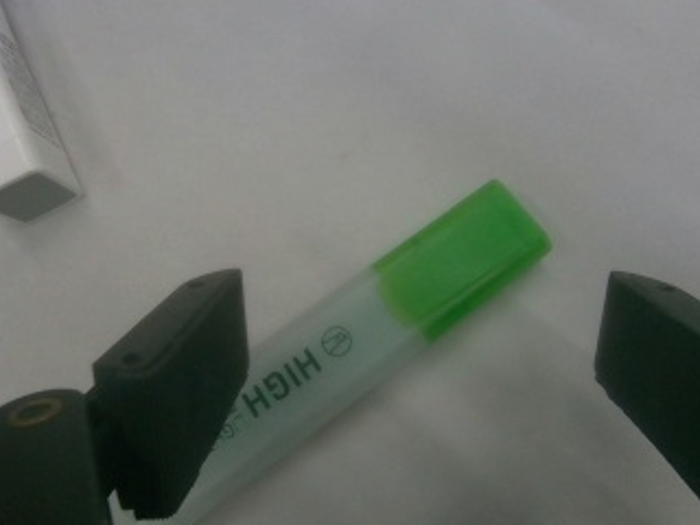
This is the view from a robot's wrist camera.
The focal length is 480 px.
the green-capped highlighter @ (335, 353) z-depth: 11.1 cm
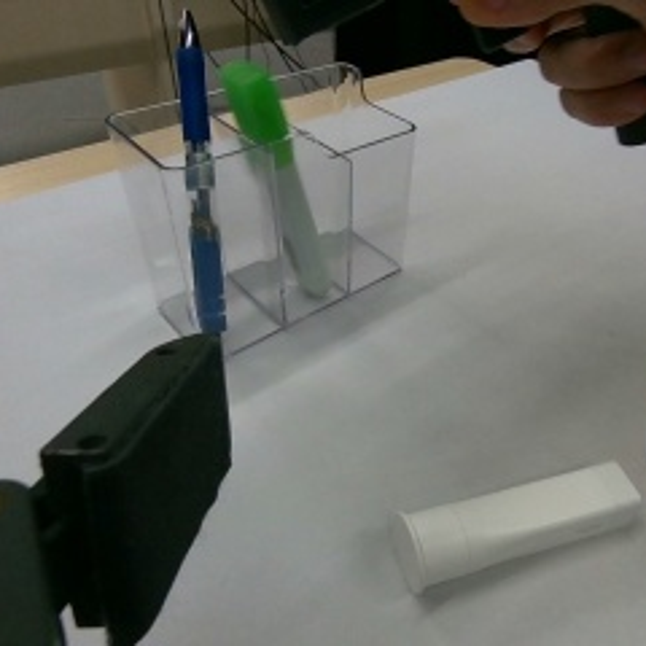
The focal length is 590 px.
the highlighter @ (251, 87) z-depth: 22.5 cm
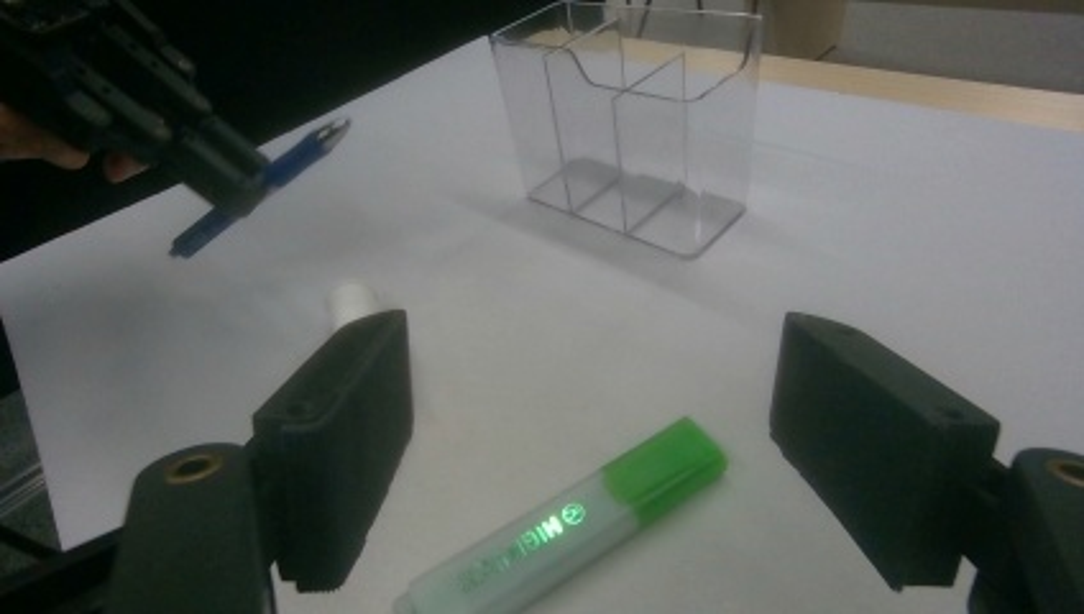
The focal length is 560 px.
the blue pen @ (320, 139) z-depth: 25.1 cm
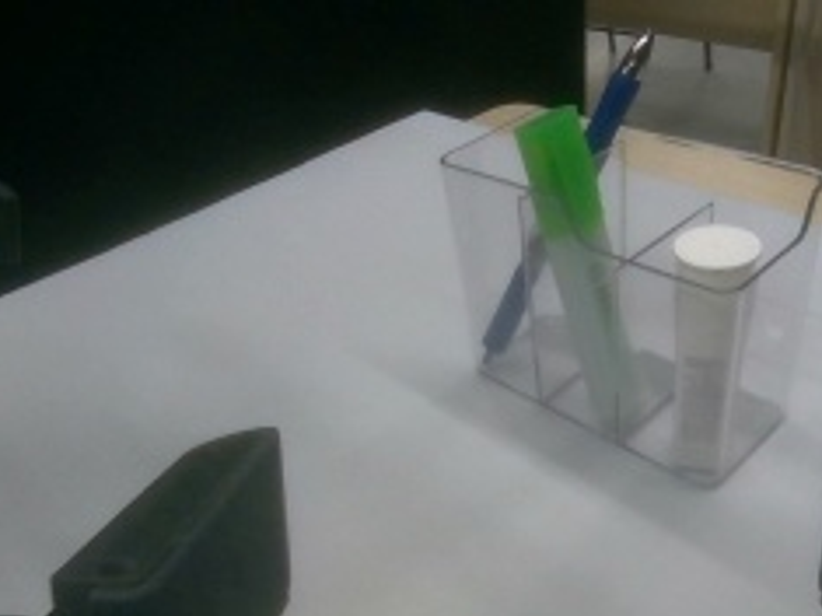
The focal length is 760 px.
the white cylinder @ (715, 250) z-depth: 23.4 cm
